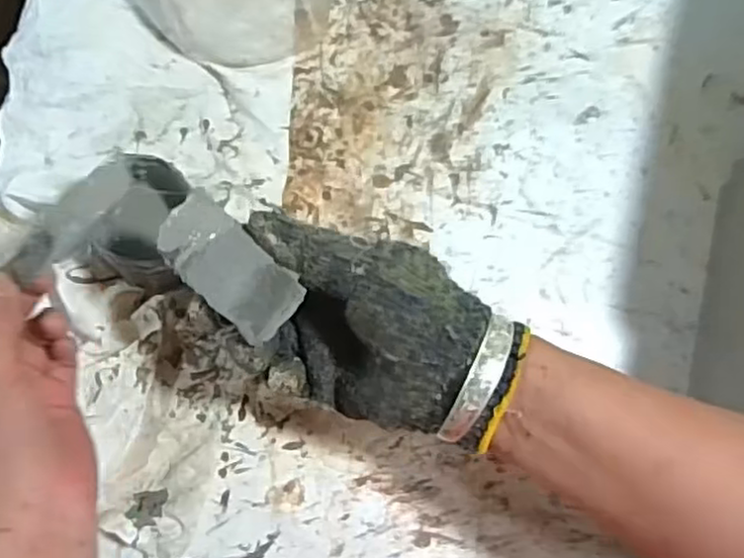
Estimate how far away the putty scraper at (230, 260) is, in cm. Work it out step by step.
Edges: (168, 213), (287, 321)
Actual size ≈ 7.3 cm
Apparent size = √((287 − 168)² + (321 − 213)²) = 161 px
Focal length ≈ 700 px
Depth = focal length × actual size / apparent size = 700 × 7.3 / 161 = 31.7 cm
